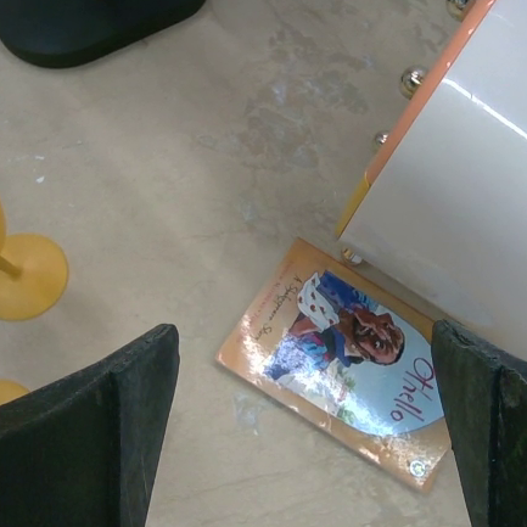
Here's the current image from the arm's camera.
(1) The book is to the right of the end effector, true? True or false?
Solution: true
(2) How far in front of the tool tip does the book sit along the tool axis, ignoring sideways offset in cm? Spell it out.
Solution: thirteen centimetres
